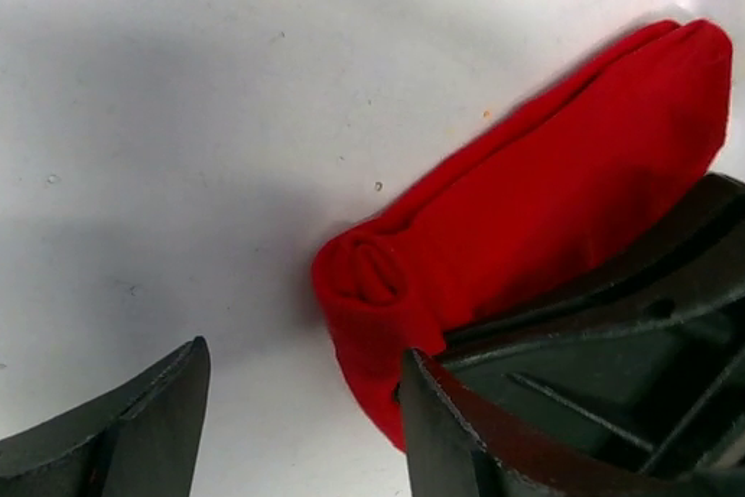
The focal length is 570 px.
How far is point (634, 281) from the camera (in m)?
0.173
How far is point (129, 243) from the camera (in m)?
0.140
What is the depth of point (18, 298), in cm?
13.3
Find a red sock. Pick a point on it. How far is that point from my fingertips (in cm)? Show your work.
Where the fingertips would meet: at (303, 357), depth ≈ 14.9 cm
Red sock: at (553, 191), depth ≈ 19.2 cm
Forward = object depth - fingertip depth = 19.2 - 14.9 = 4.3 cm
Right of the fingertips ≈ 8.4 cm
Down from the fingertips ≈ -5.1 cm
Total distance = √(forward² + right² + down²) = √(4.3² + 8.4² + (-5.1)²) = 10.7 cm
